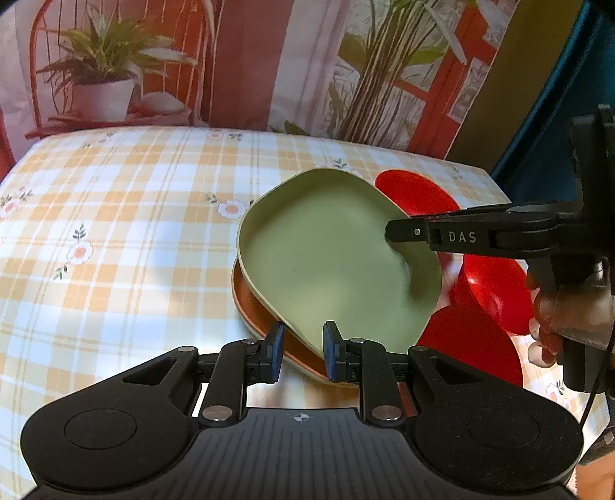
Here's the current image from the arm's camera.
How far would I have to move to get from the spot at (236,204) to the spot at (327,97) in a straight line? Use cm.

Straight line: 31.2 cm.

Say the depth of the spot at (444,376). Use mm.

I'd estimate 78 mm.

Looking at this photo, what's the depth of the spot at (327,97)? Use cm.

Close to 47.2 cm.

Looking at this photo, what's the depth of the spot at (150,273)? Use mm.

Roughly 237 mm from the viewpoint.

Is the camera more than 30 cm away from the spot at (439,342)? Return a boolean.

false

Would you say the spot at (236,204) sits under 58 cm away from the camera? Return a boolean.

true

